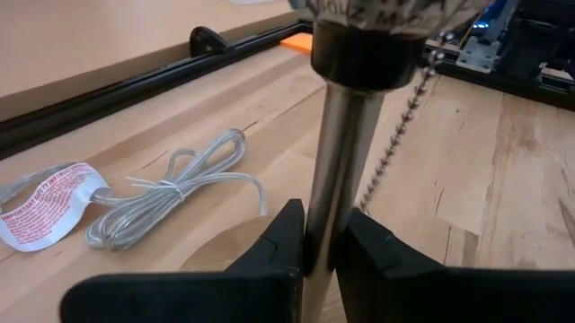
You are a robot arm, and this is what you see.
- Report the depth value at the white tag at <45, 208>. I need it in centimetres.
- Maybe 19.6 centimetres.
- Report the depth value at the metal pole at <325, 206>. I need it in centimetres.
- Maybe 7.2 centimetres.
- The gripper must shift which way to line up with the white tag at <45, 208>, left or right?
- Left, no doubt.
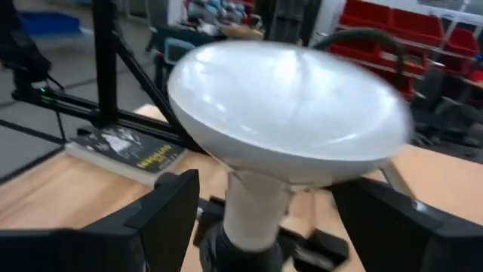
- Report the depth value at the bulb at <287, 113>. I need it in centimetres.
- Maybe 8.4 centimetres.
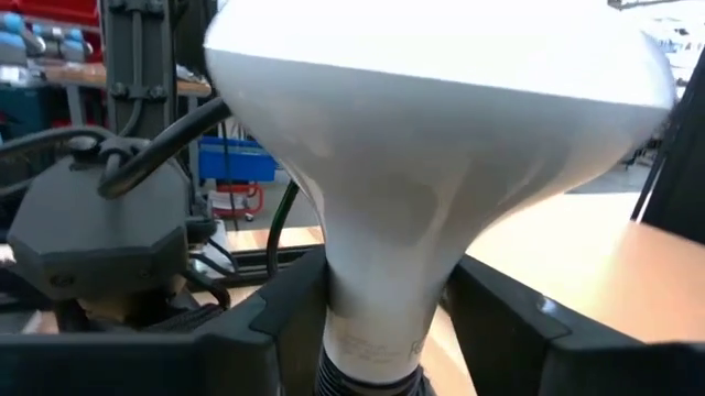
- Report the depth value at the bulb at <442, 121>. I need it in centimetres.
- Maybe 5.5 centimetres.
